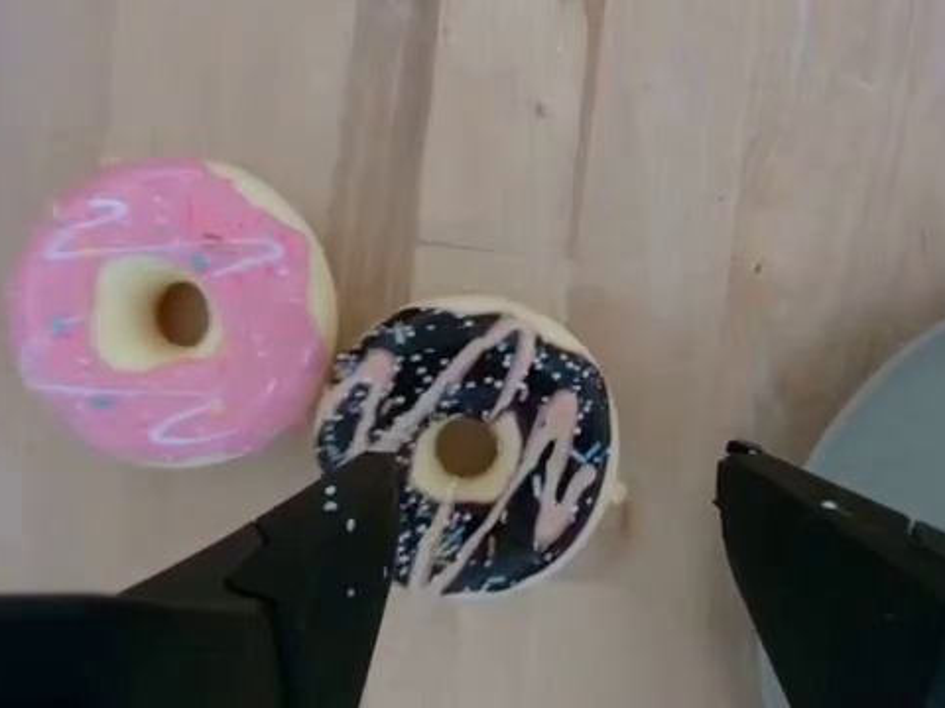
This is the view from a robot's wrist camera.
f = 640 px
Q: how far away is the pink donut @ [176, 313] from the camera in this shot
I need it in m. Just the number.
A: 0.175
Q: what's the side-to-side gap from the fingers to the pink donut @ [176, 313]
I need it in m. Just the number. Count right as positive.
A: -0.099
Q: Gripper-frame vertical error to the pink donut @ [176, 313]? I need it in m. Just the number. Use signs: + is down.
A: -0.005
